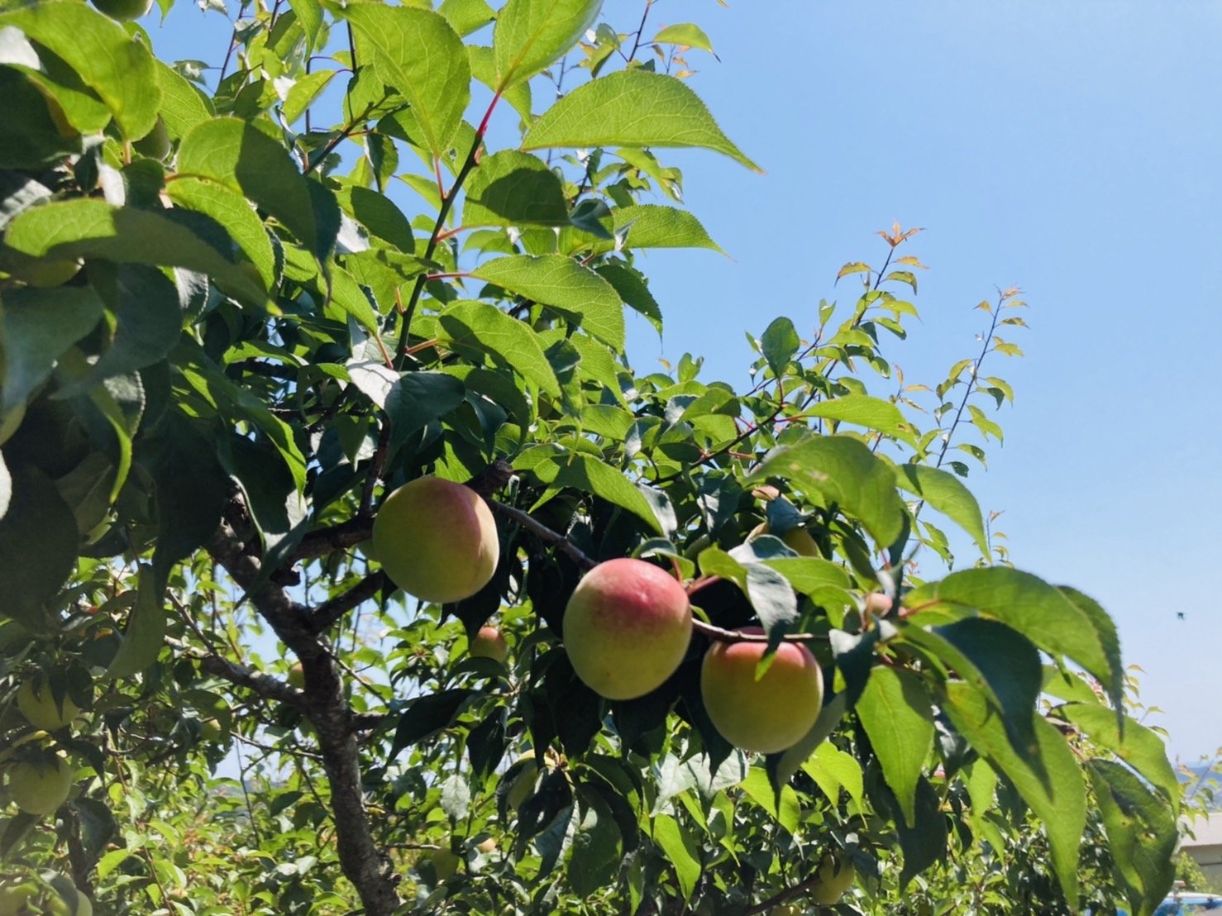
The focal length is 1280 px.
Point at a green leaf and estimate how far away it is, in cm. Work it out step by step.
Position in the image: (632, 116)
Edges: (544, 114), (761, 170)
Size in pixels = √((761 - 544)² + (170 - 114)²) = 224 px
Real size ≈ 6.3 cm
Distance from the camera = focal length · real size / size in pixels = 1280 · 6.3 / 224 = 36.0 cm
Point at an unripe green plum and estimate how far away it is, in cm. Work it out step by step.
Position in the image: (627, 628)
Edges: (611, 698), (642, 560)
Size in pixels = √((642 - 611)² + (698 - 560)²) = 141 px
Real size ≈ 4.4 cm
Distance from the camera = focal length · real size / size in pixels = 1280 · 4.4 / 141 = 39.9 cm
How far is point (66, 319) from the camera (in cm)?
26.8
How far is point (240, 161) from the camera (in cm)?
31.8
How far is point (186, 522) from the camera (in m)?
0.374
